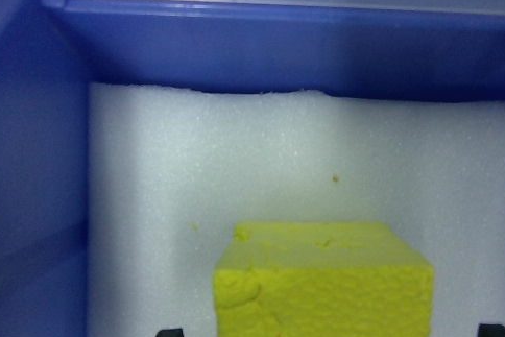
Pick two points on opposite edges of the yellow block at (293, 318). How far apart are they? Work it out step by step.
Actual span ≈ 5.6 cm
Opposite edges: (217, 318), (430, 318)
Apparent span = 430 - 217 = 213 px
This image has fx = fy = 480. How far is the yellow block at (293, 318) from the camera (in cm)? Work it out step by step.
Distance from the camera = focal length · actual span / apparent span = 480 · 5.6 / 213 = 12.6 cm
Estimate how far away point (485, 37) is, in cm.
15.6
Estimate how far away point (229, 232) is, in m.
0.187
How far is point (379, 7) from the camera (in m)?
0.148
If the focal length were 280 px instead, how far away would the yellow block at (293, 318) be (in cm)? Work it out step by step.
Distance from the camera = focal length · actual span / apparent span = 280 · 5.6 / 213 = 7.4 cm
